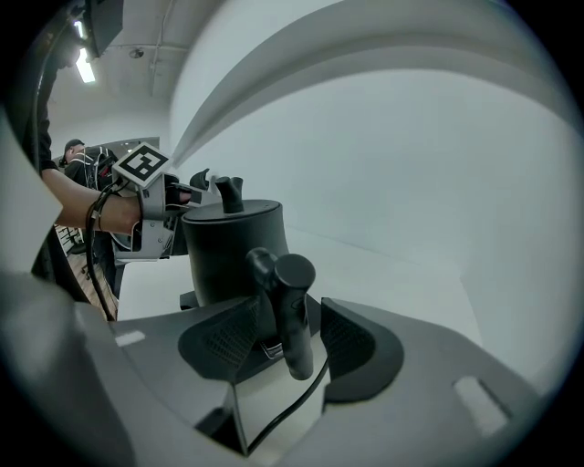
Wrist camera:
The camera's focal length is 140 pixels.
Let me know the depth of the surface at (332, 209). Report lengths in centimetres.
The camera is 45.9 centimetres from the surface at (332, 209).
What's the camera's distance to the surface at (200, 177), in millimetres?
Maybe 874 millimetres.
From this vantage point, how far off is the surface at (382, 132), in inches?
I'd say 11.1 inches.
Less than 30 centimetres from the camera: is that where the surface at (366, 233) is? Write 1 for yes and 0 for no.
0
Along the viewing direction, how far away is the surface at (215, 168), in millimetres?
943 millimetres.
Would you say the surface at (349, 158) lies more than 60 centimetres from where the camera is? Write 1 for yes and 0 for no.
0
